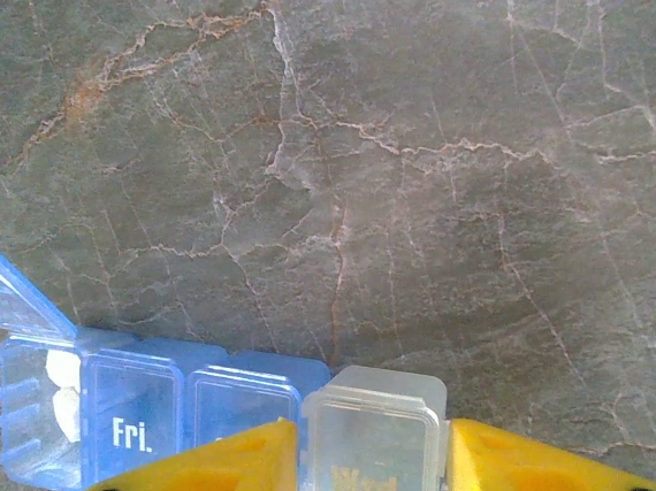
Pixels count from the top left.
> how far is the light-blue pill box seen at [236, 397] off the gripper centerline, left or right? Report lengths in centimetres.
My estimate is 3.1 centimetres to the left.
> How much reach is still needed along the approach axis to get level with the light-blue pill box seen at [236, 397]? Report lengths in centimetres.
0.9 centimetres or so.
